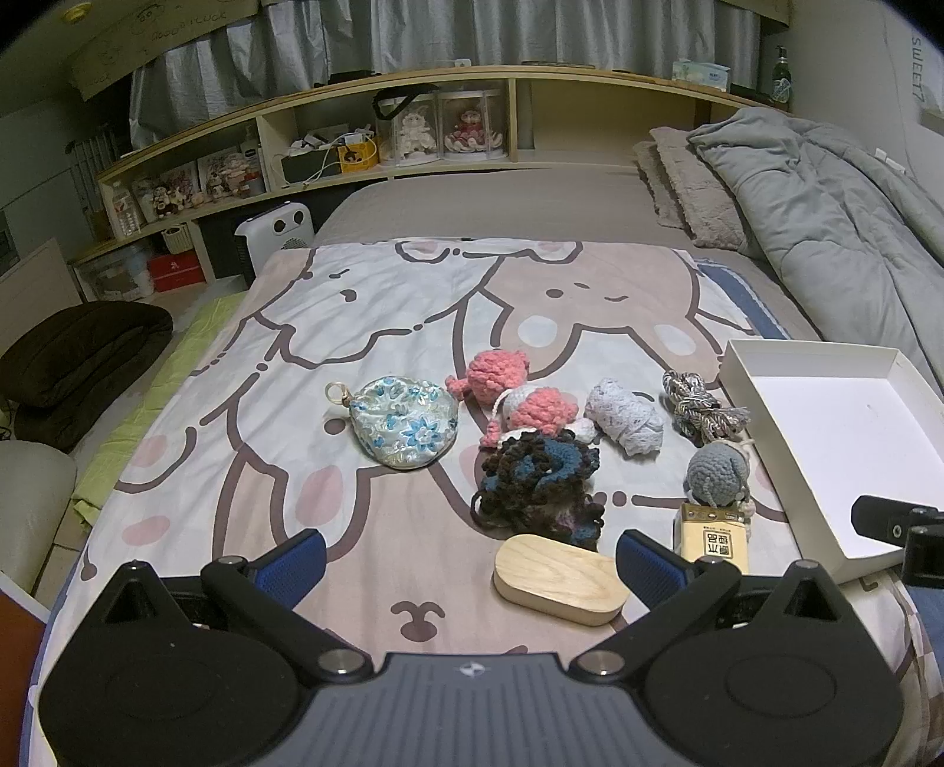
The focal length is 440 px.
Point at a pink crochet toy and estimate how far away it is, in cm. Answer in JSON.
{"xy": [496, 371], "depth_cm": 38.3}
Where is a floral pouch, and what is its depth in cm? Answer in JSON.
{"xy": [405, 422], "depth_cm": 35.9}
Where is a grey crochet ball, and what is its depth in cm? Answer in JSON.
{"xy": [715, 478], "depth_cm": 30.3}
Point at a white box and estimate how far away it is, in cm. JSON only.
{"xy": [847, 422], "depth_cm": 36.4}
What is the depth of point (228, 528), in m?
0.303
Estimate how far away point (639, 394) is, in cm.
42.4
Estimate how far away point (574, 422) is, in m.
0.386
